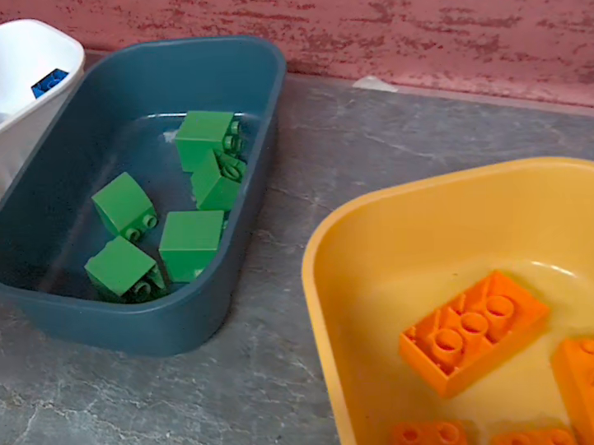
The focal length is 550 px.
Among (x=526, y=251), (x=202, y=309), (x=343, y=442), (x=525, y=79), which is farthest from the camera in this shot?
(x=525, y=79)

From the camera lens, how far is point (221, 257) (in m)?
0.29

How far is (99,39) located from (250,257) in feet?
1.22

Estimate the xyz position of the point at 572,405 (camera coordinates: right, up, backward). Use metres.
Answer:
(0.121, -0.080, -0.289)

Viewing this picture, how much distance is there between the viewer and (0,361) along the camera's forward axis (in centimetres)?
33.3

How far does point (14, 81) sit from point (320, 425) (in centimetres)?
44.5

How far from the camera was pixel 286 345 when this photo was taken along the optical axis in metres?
0.33

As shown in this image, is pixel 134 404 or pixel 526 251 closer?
pixel 134 404

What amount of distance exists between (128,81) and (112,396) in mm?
253

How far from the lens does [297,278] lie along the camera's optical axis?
0.36 m

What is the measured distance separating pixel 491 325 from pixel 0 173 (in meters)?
0.36

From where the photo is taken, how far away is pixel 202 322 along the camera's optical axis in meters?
0.31

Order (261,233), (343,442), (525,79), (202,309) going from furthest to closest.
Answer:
(525,79)
(261,233)
(202,309)
(343,442)

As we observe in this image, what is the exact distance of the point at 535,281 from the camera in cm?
34.1

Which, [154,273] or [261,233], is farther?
[261,233]

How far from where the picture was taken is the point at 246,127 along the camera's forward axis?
1.491 feet

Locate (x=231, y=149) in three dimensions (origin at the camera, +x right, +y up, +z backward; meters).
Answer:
(-0.051, 0.050, -0.412)

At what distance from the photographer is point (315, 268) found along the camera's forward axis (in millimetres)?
284

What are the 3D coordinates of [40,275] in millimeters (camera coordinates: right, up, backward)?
(-182, -35, -364)

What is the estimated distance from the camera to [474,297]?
0.32 metres

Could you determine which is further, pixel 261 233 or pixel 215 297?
pixel 261 233

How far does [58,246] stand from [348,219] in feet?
0.70

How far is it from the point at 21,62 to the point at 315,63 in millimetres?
284
